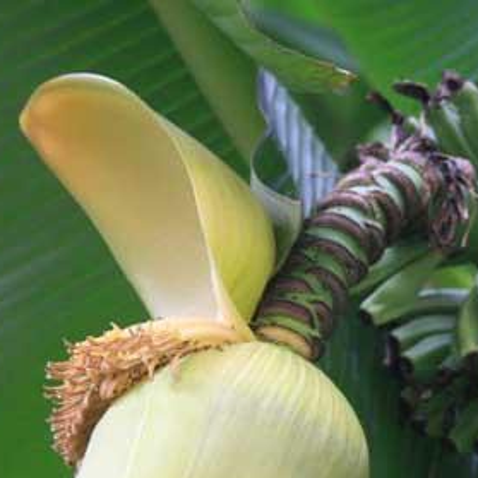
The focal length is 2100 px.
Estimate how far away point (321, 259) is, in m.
0.829
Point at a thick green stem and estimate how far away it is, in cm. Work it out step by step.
Pixel: (346, 244)
Endpoints: (271, 340), (422, 146)
Apparent size = √((422 - 271)² + (340 - 146)²) = 246 px
True size ≈ 9.8 cm
Distance from the camera = focal length × true size / apparent size = 2100 × 9.8 / 246 = 83.7 cm
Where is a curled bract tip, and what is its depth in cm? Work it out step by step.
Pixel: (153, 197)
Endpoints: (43, 84), (256, 304)
Apparent size = √((256 - 43)² + (304 - 84)²) = 306 px
True size ≈ 11.5 cm
Distance from the camera = focal length × true size / apparent size = 2100 × 11.5 / 306 = 78.9 cm
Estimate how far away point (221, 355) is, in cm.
75.6
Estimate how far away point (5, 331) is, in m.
1.030
